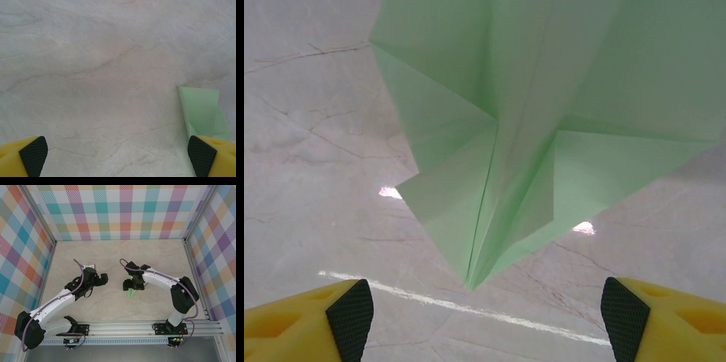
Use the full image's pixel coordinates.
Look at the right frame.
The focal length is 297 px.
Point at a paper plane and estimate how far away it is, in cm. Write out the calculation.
Position in the image: (515, 151)
Edge pixels: (409, 144), (710, 144)
Span in the image = 710 − 409 = 301 px
Real span ≈ 12.9 cm
Distance from the camera = focal length × real span ÷ span in the image = 297 × 12.9 ÷ 301 = 12.7 cm
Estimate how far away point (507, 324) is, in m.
0.173
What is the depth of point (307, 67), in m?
0.140
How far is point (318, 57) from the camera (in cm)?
13.7
